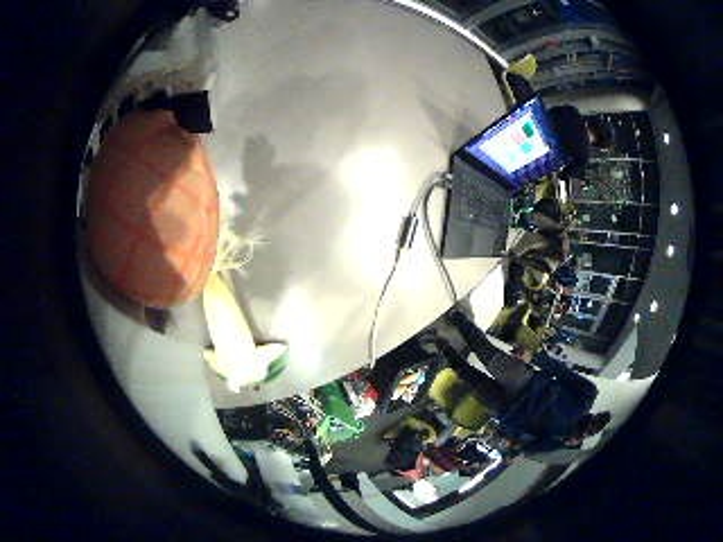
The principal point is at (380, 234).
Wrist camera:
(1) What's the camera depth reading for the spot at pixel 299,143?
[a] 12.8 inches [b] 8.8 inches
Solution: [b]
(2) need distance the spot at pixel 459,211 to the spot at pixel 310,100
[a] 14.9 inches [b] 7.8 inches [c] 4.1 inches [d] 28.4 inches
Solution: [a]
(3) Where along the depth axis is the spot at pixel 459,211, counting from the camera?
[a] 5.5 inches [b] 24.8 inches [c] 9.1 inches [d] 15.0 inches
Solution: [d]
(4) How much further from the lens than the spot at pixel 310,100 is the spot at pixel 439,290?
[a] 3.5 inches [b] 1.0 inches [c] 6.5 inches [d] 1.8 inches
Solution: [c]
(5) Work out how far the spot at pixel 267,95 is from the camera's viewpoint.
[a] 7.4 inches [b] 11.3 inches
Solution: [a]
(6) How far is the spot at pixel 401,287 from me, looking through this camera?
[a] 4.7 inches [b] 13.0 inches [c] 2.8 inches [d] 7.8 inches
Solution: [b]
